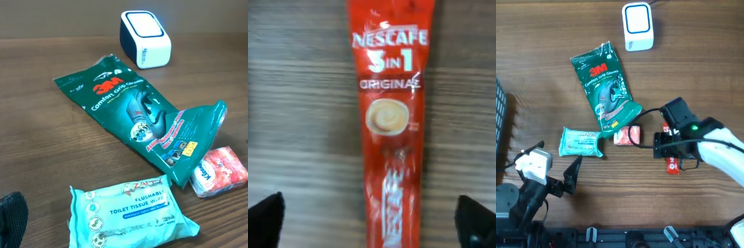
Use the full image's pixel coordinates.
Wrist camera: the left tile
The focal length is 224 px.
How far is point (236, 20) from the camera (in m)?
0.757
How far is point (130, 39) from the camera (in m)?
0.484
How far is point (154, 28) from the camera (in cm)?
50.0
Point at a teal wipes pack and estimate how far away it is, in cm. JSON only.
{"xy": [129, 209], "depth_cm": 22.6}
